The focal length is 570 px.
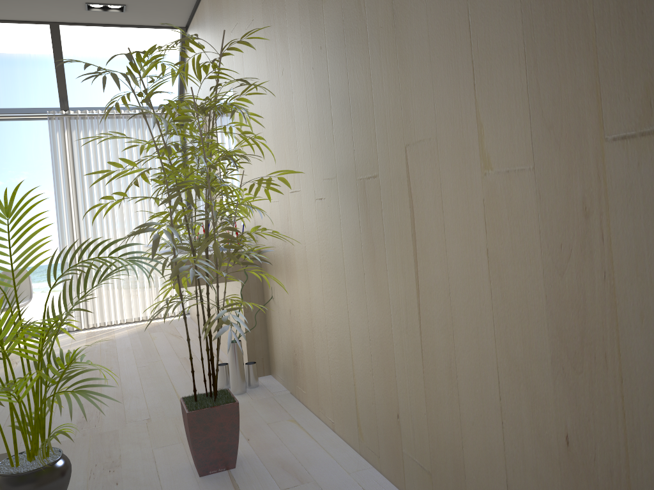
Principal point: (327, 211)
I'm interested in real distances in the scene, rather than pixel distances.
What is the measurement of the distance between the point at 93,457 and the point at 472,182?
2054 millimetres

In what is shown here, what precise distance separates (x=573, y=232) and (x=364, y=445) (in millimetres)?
1429

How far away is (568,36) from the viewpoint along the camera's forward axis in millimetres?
1121

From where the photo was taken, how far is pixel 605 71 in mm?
1048

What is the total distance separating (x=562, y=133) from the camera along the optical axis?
115cm

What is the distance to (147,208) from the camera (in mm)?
5630

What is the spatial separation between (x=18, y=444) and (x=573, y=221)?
2.71 m

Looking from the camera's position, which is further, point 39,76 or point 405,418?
point 39,76

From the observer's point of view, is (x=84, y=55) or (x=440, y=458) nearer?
(x=440, y=458)

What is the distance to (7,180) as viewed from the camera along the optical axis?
46.8 feet

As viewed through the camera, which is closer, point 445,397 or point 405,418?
point 445,397

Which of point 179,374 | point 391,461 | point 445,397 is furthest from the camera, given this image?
point 179,374

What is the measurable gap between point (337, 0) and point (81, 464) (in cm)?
216

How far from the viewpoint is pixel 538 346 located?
1.27m

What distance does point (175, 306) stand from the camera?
82.7 inches

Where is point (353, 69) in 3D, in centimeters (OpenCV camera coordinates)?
(10, -51, 203)

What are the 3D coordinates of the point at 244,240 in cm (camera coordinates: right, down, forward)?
(-32, 12, 220)

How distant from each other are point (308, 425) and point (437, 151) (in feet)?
5.23

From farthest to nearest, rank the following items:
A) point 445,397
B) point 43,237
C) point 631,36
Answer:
point 43,237 → point 445,397 → point 631,36

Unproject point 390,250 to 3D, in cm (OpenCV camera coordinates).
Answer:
(21, 13, 189)

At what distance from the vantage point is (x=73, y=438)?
8.82ft

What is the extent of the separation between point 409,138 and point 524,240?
557 millimetres

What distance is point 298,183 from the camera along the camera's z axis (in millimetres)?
2690
